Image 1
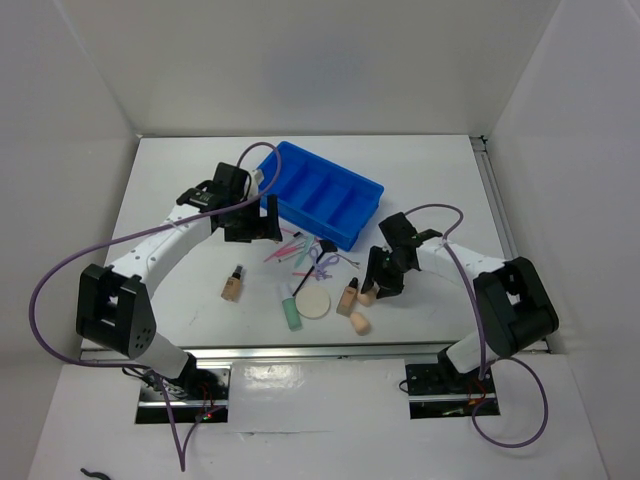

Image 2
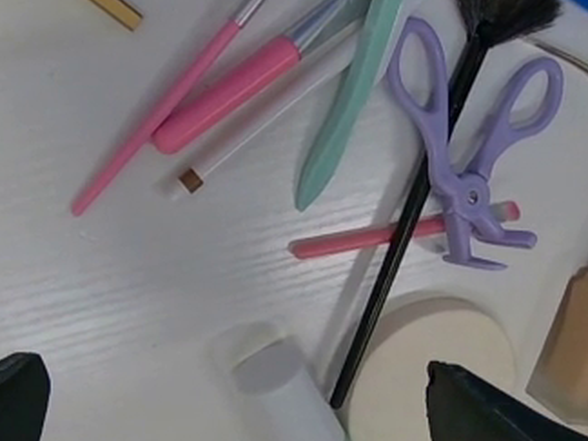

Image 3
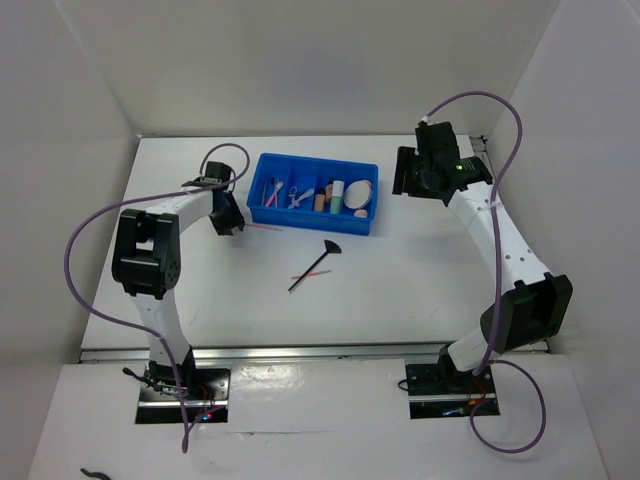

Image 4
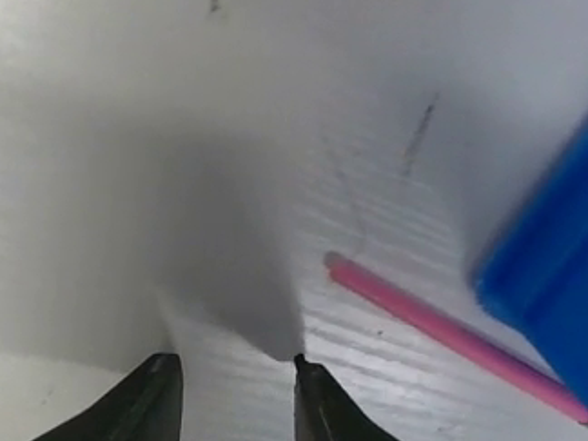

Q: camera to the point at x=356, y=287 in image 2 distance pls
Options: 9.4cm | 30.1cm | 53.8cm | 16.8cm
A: 30.1cm
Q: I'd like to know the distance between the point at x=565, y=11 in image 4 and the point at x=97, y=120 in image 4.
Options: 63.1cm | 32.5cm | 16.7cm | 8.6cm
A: 8.6cm
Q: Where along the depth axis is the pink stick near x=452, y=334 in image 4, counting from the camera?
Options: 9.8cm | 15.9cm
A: 15.9cm
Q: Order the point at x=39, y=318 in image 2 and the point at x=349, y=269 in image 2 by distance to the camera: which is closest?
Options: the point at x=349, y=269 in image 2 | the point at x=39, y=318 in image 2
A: the point at x=39, y=318 in image 2
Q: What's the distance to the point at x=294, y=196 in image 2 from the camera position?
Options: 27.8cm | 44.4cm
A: 27.8cm
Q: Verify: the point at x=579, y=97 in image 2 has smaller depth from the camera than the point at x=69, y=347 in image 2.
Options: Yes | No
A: No
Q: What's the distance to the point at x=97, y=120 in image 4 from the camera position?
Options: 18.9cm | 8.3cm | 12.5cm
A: 12.5cm
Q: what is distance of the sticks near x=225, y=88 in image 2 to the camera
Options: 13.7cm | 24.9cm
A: 24.9cm
